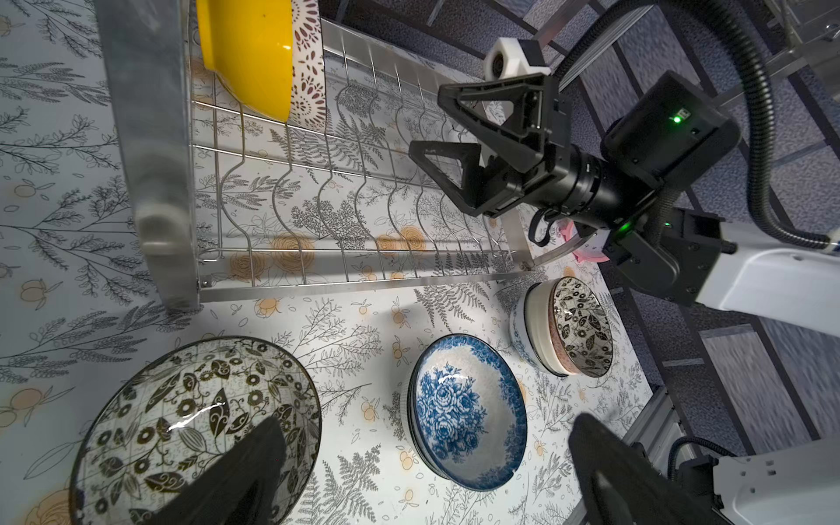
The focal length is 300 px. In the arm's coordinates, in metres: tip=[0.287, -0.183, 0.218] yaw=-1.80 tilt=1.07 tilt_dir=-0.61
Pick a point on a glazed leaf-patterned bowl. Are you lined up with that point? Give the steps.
Glazed leaf-patterned bowl: at (179, 414)
Spot straight below the gripper: (303, 428)
Offset right in the image ≈ -0.075 m
Offset up in the image ≈ 0.008 m
Image right, in the arm's axes = (cos(yaw), sin(yaw)) = (cos(-1.80), sin(-1.80)) = (-0.227, -0.974)
Image up, in the arm's axes = (-sin(yaw), cos(yaw)) = (0.974, -0.227)
Move = offset right × image right + offset up × image up = -0.075 × (-0.227, -0.974) + 0.008 × (0.974, -0.227) = (0.025, 0.071) m
Target = tip + move = (0.287, -0.183) + (0.025, 0.071) = (0.312, -0.112) m
Length of the move = √(0.025² + 0.071²) = 0.075 m
Lined up (within 0.02 m)? 0.075 ≥ 0.02, so no
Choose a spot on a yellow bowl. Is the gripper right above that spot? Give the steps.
Yellow bowl: at (246, 28)
Spot straight below the gripper: (303, 428)
Offset right in the image ≈ -0.102 m
Offset up in the image ≈ 0.238 m
Image right, in the arm's axes = (cos(yaw), sin(yaw)) = (cos(-1.80), sin(-1.80)) = (-0.227, -0.974)
Image up, in the arm's axes = (-sin(yaw), cos(yaw)) = (0.974, -0.227)
Move = offset right × image right + offset up × image up = -0.102 × (-0.227, -0.974) + 0.238 × (0.974, -0.227) = (0.255, 0.045) m
Target = tip + move = (0.287, -0.183) + (0.255, 0.045) = (0.542, -0.138) m
Length of the move = √(0.255² + 0.045²) = 0.259 m
Lined up (within 0.02 m)? 0.259 ≥ 0.02, so no
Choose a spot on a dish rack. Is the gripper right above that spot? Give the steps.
Dish rack: at (275, 243)
Spot straight below the gripper: (303, 428)
Offset right in the image ≈ -0.043 m
Offset up in the image ≈ 0.148 m
Image right, in the arm's axes = (cos(yaw), sin(yaw)) = (cos(-1.80), sin(-1.80)) = (-0.227, -0.974)
Image up, in the arm's axes = (-sin(yaw), cos(yaw)) = (0.974, -0.227)
Move = offset right × image right + offset up × image up = -0.043 × (-0.227, -0.974) + 0.148 × (0.974, -0.227) = (0.154, 0.008) m
Target = tip + move = (0.287, -0.183) + (0.154, 0.008) = (0.441, -0.175) m
Length of the move = √(0.154² + 0.008²) = 0.154 m
Lined up (within 0.02 m)? 0.154 ≥ 0.02, so no
